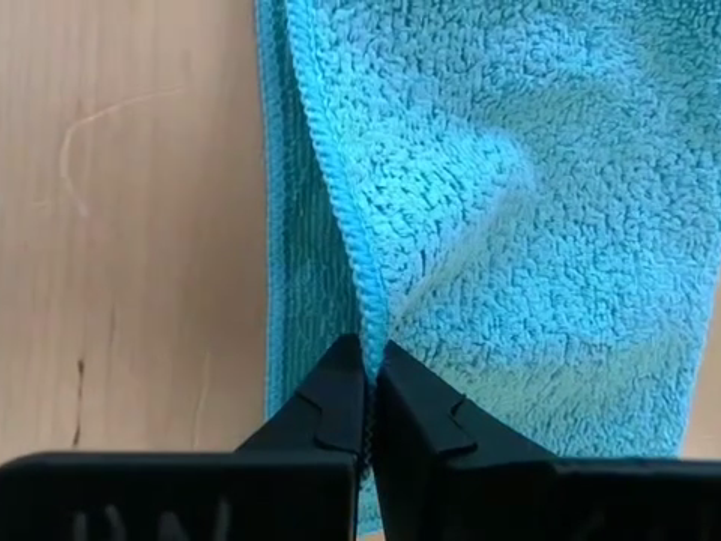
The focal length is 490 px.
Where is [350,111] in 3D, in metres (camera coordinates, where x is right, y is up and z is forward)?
(-0.003, 0.037, 0.116)

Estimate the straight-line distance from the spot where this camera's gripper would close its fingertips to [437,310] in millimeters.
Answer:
30

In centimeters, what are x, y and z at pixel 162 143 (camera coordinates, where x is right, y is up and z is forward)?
(-4.2, 2.7, 10.1)

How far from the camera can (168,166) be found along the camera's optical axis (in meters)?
0.102

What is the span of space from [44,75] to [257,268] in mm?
58

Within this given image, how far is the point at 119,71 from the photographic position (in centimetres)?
9.5

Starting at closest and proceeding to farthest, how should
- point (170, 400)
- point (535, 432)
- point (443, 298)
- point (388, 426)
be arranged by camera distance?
point (388, 426), point (170, 400), point (443, 298), point (535, 432)

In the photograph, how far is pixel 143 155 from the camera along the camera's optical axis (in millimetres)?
99

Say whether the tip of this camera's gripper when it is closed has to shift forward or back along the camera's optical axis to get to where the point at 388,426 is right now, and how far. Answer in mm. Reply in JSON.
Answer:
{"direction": "back", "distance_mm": 31}

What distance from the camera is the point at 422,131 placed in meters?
0.124

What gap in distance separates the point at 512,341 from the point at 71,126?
4.76 inches

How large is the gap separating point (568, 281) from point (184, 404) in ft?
0.368

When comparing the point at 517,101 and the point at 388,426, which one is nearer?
the point at 388,426

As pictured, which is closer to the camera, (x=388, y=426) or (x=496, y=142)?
(x=388, y=426)

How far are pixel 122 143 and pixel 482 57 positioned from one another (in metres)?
0.090

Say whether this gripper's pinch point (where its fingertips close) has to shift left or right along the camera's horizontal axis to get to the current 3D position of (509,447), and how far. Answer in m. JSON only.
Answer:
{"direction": "right", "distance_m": 0.017}

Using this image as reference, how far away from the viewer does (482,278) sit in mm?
136

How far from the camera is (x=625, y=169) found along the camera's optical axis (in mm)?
151

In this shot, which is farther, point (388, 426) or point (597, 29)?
point (597, 29)

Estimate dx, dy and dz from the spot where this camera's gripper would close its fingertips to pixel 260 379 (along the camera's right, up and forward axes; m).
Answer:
(-0.026, -0.007, 0.010)

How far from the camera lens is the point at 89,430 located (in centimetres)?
10.4

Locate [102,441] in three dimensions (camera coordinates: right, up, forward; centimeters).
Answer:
(-5.9, -3.9, 10.6)

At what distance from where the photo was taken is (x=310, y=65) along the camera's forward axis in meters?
0.109

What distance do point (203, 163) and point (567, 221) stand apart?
103mm

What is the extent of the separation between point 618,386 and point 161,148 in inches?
6.00

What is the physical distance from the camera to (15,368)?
3.76 inches

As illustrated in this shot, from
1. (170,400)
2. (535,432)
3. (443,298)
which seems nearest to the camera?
(170,400)
